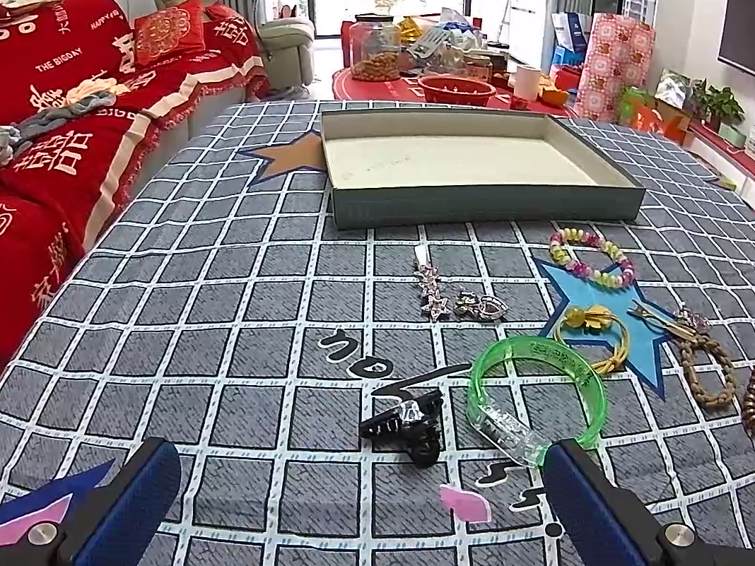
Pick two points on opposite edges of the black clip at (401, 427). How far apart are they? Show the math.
Physical size ≈ 3.6 cm
Edge pixels: (359, 426), (440, 429)
Apparent size = √((440 - 359)² + (429 - 426)²) = 81 px
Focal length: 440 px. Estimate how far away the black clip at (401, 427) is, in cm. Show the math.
Distance = focal length × physical size / apparent size = 440 × 3.6 / 81 = 19.6 cm
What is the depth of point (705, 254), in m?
0.318
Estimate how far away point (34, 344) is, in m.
0.237
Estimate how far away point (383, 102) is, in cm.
59.2
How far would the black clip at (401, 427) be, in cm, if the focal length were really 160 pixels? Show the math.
Distance = focal length × physical size / apparent size = 160 × 3.6 / 81 = 7.1 cm
